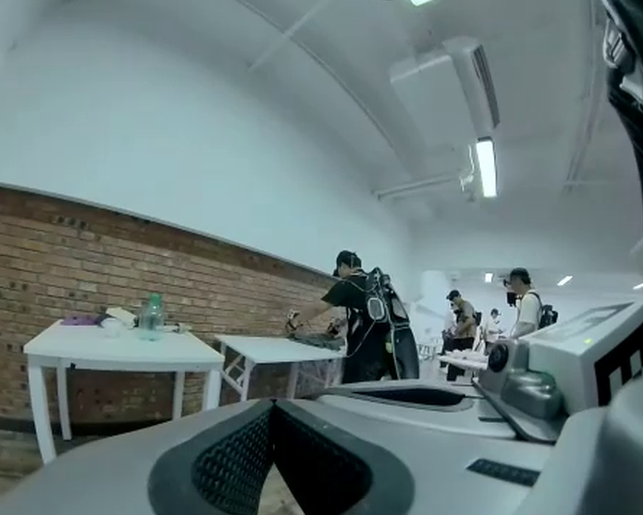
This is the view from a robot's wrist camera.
Input: Report the depth value at the white rectangular tabletop at x=122, y=347. No need to be exact. Write numbers in words.
Output: Fifty-eight centimetres
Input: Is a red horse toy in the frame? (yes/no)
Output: No
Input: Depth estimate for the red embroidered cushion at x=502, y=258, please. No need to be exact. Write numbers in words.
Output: No red embroidered cushion visible
